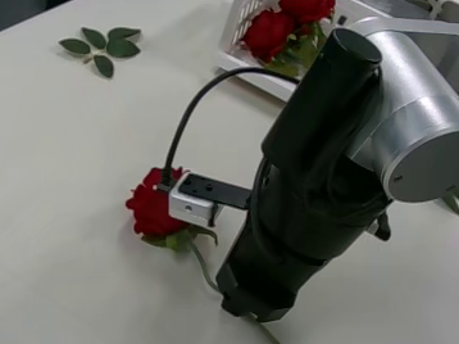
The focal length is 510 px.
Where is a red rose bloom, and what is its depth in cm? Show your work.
Location: (149, 209)
Edges: (139, 183), (165, 236)
Size in pixels = √((165 − 139)² + (236 − 183)²) = 59 px
Real size ≈ 5.9 cm
Depth = focal length × real size ÷ size in pixels = 510 × 5.9 ÷ 59 = 51.0 cm
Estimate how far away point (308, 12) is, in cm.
80.4
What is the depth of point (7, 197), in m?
0.504
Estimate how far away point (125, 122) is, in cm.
63.9
